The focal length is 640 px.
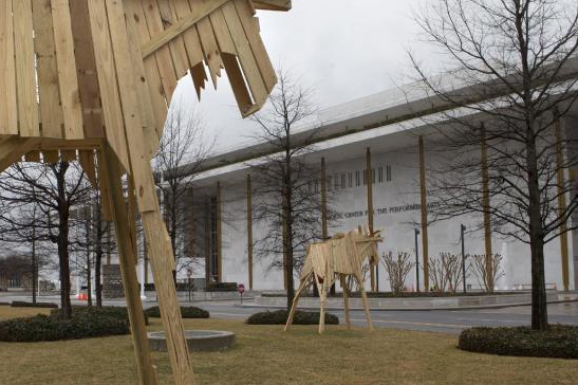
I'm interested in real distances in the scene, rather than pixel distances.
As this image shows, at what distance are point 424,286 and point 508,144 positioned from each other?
45.9ft

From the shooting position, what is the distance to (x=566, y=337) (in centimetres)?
1009

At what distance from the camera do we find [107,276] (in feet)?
181

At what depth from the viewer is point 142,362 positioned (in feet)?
18.2

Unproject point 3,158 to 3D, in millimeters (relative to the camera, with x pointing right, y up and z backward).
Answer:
(-2030, 245, -4427)

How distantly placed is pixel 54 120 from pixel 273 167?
80.7 ft

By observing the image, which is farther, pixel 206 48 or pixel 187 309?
pixel 187 309

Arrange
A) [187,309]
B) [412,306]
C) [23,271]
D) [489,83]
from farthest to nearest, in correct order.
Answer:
[23,271], [412,306], [187,309], [489,83]

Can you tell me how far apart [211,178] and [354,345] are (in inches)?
1929

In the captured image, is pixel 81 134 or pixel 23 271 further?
pixel 23 271

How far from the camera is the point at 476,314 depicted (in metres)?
24.7

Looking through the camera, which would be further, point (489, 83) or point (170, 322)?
point (489, 83)

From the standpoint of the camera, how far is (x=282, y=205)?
20266mm

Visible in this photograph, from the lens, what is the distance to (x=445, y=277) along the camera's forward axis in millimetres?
41847

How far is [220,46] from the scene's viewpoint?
16.2ft

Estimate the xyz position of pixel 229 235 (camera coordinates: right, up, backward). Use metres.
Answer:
(-6.13, -4.39, -65.35)

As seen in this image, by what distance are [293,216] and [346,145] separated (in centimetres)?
2784

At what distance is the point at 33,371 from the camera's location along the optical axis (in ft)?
28.4

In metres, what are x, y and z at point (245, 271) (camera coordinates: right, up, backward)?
(-4.36, -7.83, -63.34)

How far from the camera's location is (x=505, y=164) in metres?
14.4

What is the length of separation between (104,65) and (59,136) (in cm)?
61

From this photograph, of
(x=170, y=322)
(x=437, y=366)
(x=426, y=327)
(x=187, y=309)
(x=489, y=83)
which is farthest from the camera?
(x=187, y=309)

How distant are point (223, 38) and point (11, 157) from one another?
1.82 m
